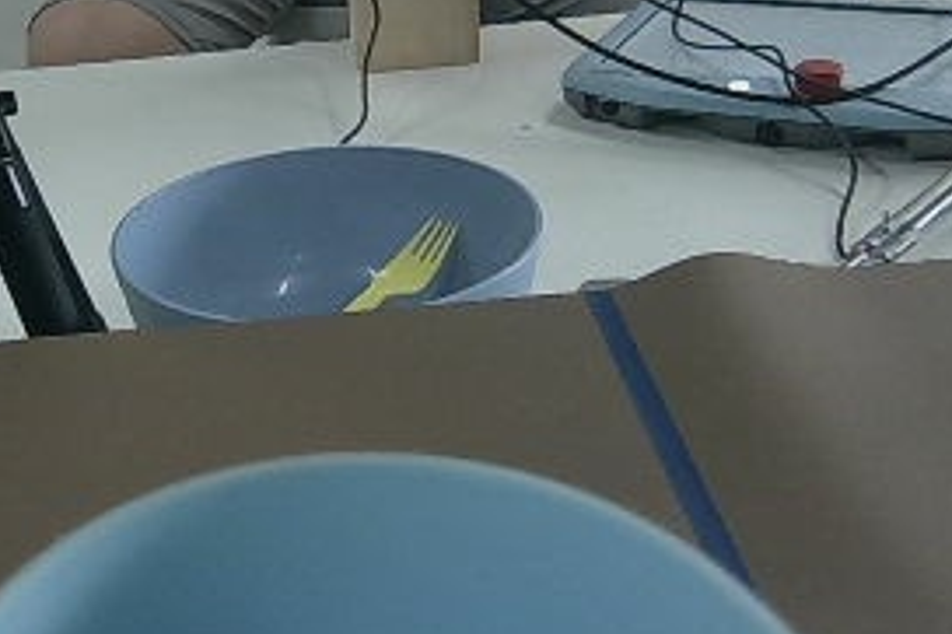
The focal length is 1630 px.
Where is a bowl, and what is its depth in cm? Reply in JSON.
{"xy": [281, 236], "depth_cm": 81.3}
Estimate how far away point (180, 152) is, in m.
1.09
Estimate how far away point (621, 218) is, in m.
0.94
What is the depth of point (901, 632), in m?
0.44
